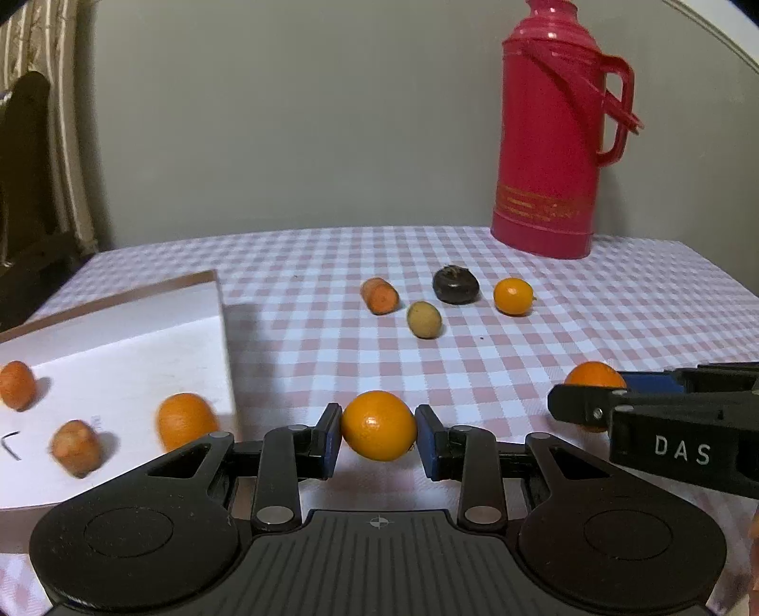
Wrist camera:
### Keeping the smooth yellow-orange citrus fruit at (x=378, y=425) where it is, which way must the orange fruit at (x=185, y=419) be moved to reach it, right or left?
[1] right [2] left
[1]

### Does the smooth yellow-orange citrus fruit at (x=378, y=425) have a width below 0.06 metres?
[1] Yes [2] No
[1]

